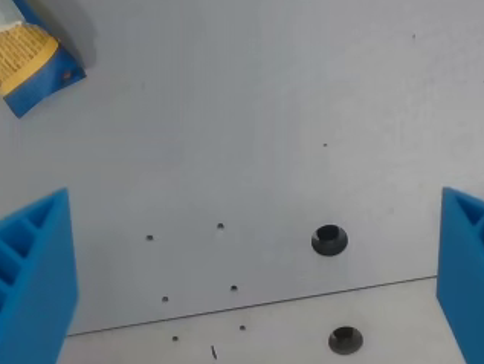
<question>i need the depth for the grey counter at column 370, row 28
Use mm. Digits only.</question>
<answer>417</answer>
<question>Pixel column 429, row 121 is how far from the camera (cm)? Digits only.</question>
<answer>43.5</answer>
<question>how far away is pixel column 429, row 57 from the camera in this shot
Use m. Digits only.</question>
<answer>0.422</answer>
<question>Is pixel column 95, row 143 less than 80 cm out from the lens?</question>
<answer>yes</answer>
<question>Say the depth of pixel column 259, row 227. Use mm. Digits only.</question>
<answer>458</answer>
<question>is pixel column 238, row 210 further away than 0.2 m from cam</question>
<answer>yes</answer>
